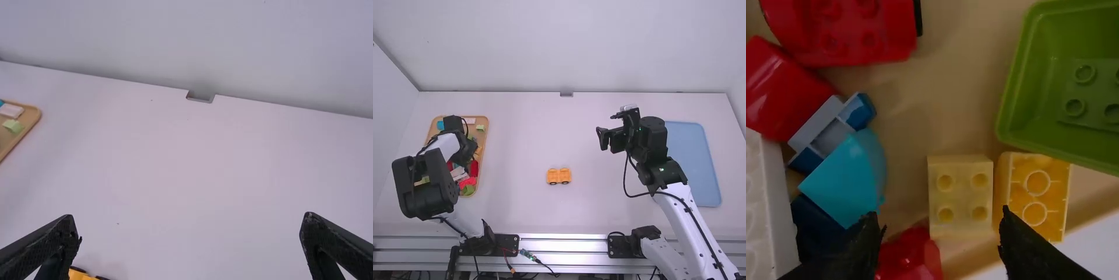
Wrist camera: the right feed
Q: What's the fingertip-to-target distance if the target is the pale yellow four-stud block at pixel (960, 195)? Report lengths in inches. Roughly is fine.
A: 1 inch
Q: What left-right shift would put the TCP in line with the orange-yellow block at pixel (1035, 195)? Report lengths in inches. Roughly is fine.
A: Right by 2 inches
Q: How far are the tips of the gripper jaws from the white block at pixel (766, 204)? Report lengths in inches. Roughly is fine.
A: 3 inches
